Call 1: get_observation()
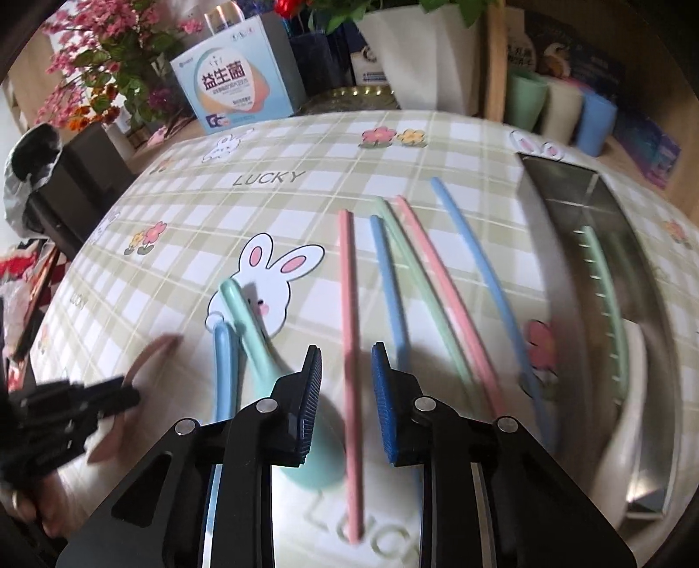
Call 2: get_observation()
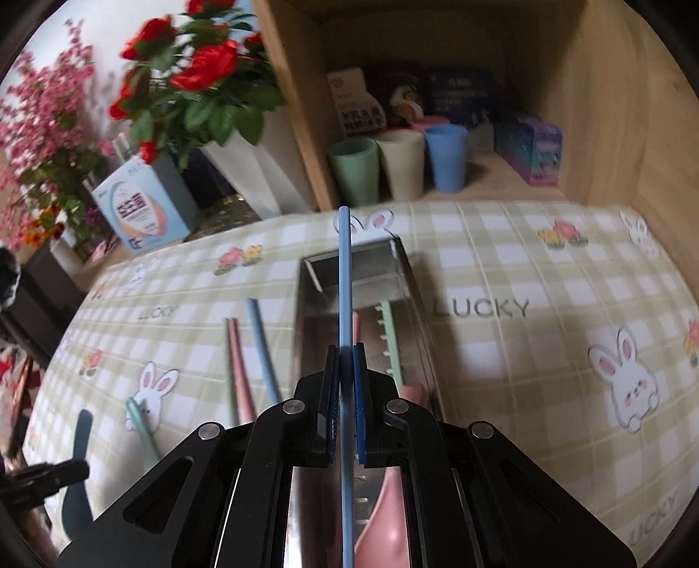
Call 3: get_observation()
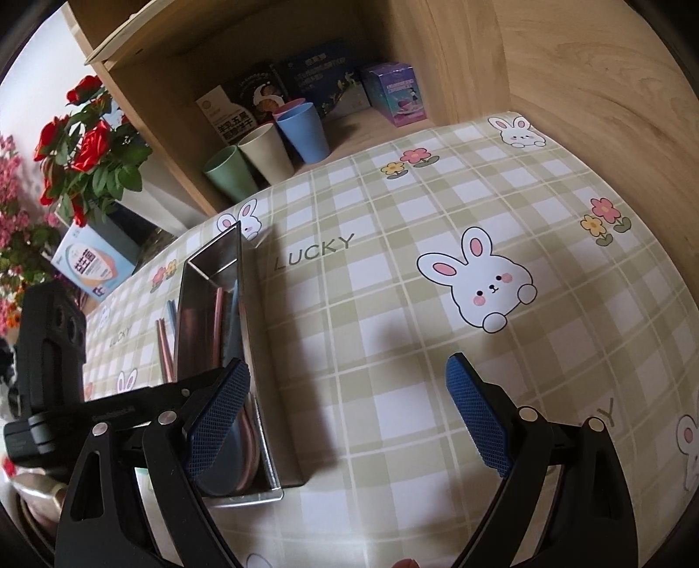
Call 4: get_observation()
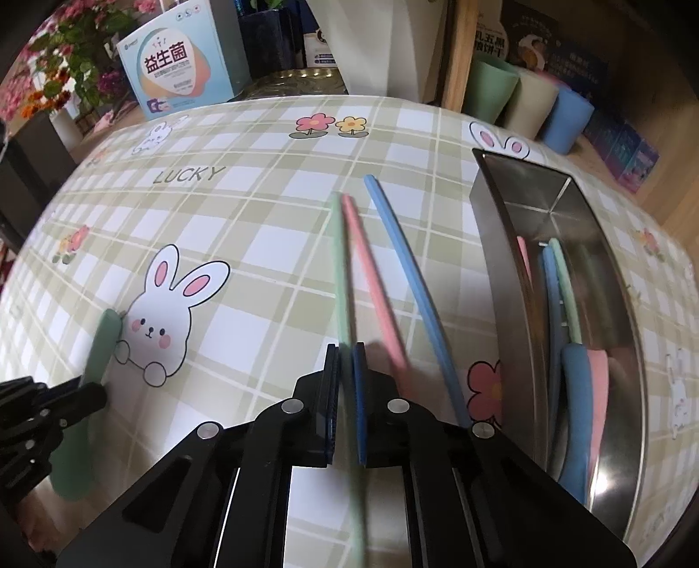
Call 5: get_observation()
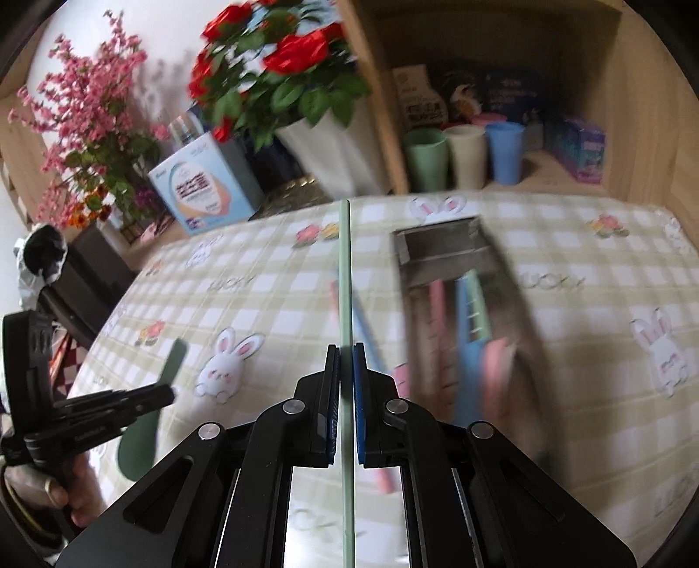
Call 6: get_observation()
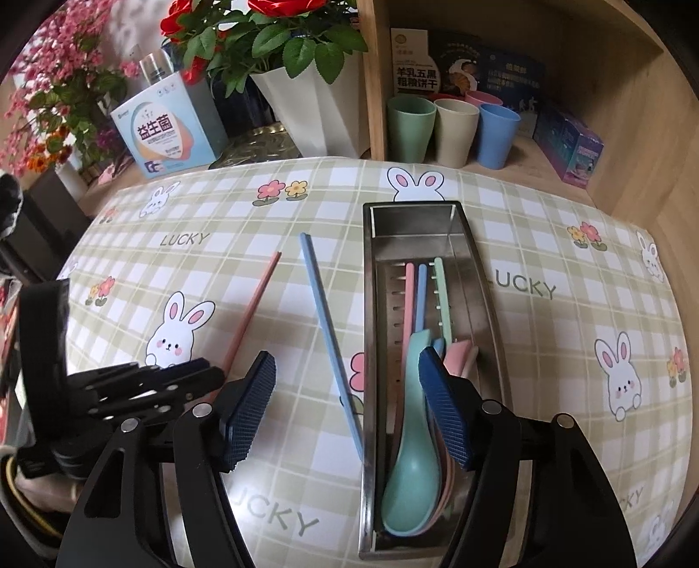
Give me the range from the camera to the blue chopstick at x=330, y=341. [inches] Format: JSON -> {"answer_in": 8.7}
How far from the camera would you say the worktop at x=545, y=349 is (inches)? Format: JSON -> {"answer_in": 7.4}
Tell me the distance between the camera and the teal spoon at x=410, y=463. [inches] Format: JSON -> {"answer_in": 5.4}
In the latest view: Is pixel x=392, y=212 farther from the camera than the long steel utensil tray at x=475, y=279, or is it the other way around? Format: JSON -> {"answer": "pixel x=392, y=212"}
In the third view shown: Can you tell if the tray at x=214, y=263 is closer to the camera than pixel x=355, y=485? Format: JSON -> {"answer": false}
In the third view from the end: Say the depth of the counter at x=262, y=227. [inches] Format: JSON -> {"answer_in": 6.8}
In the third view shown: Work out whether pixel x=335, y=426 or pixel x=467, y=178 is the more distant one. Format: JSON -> {"answer": "pixel x=467, y=178"}
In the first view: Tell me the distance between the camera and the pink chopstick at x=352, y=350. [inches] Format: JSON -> {"answer_in": 6.0}
